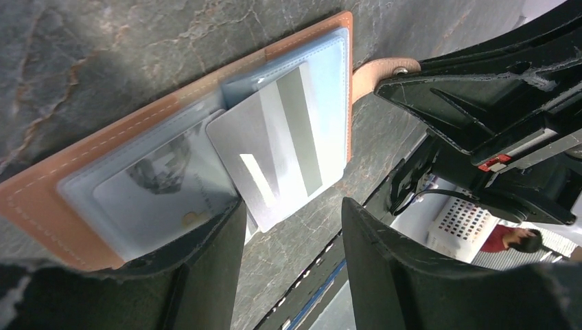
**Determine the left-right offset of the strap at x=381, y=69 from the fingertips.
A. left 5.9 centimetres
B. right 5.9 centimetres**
B

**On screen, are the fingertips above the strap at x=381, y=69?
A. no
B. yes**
A

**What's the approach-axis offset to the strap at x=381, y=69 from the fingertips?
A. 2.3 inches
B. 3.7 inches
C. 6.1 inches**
B

